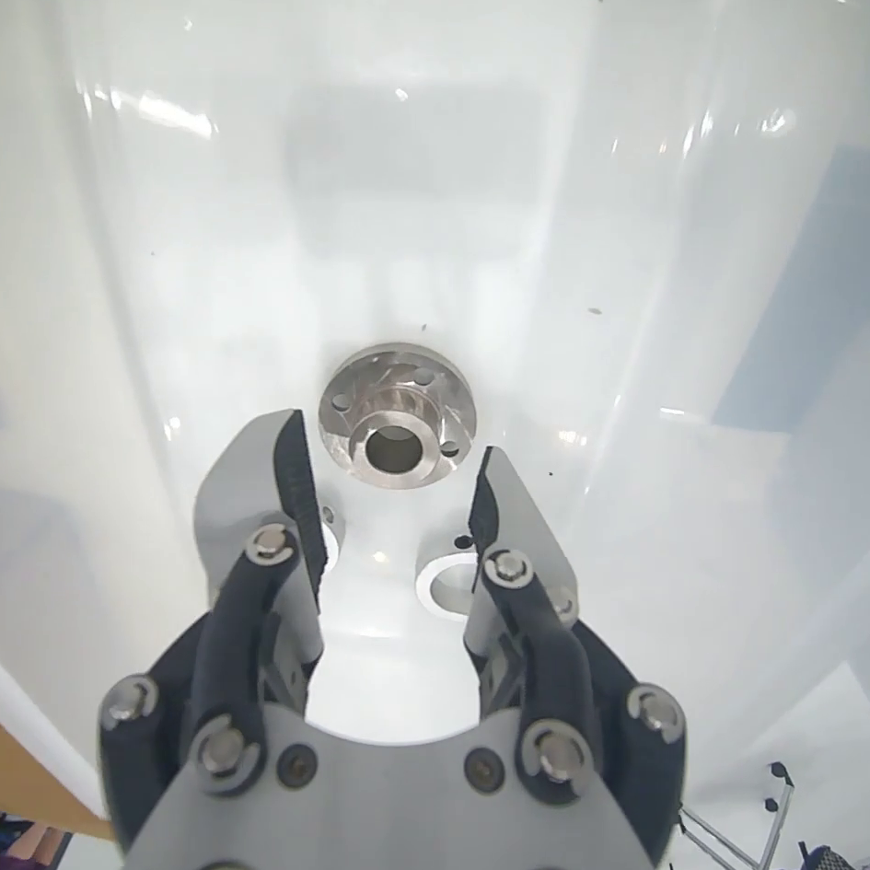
### Any idea how wide the flanged metal hub at pixel <397, 420> is, in cm?
About 5.4 cm

